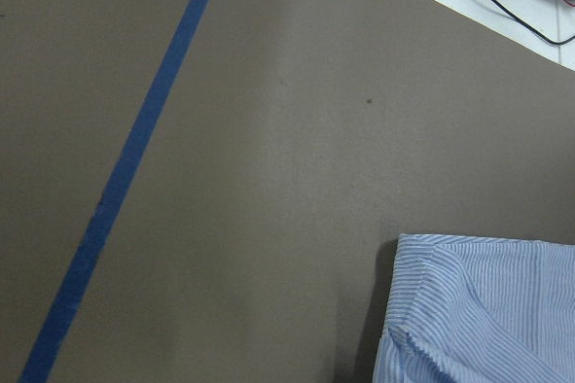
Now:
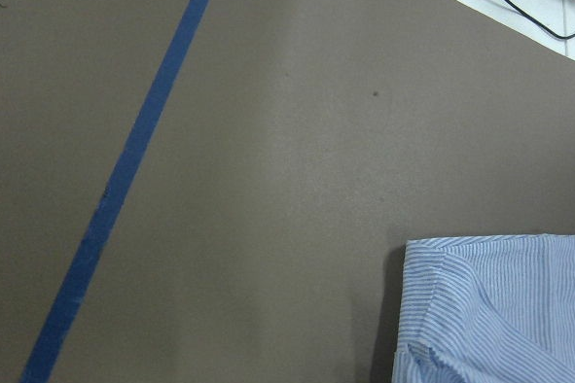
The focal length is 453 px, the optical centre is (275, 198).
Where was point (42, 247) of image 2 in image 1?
[39, 254]
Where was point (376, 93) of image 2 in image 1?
[369, 101]
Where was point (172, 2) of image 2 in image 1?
[168, 11]
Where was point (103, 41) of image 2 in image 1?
[100, 49]
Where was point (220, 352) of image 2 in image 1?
[214, 357]
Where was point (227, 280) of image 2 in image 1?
[221, 286]
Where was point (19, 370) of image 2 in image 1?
[16, 376]
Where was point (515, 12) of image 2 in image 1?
[508, 18]
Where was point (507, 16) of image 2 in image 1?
[500, 22]
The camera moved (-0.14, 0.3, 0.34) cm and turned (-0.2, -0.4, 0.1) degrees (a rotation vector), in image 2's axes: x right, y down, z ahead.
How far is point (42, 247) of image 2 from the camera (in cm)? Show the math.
Same point in image 1: (39, 254)
Lens distortion: small
Without the rotation = (39, 254) rotated by (0.2, 0.4, -0.1) degrees = (43, 253)
Shift in y = 253 - 247 = 6 px, too small to triangulate
Estimated depth ≈ 19.5 cm
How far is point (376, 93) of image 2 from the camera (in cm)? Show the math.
Same point in image 1: (369, 101)
Lens distortion: small
Without the rotation = (369, 101) rotated by (0.2, 0.4, -0.1) degrees = (372, 99)
Shift in y = 99 - 93 = 6 px, too small to triangulate
Estimated depth ≈ 28.7 cm
